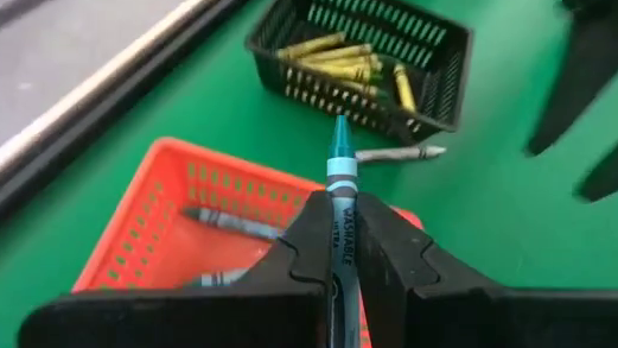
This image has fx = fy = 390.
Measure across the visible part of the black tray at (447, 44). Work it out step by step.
Actual size ≈ 15.5 cm
Opposite edges: (262, 15), (461, 96)
Size in the image = √((461 − 262)² + (96 − 15)²) = 215 px
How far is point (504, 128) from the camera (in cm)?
33.6
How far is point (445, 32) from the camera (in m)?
0.316
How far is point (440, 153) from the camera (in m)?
0.308
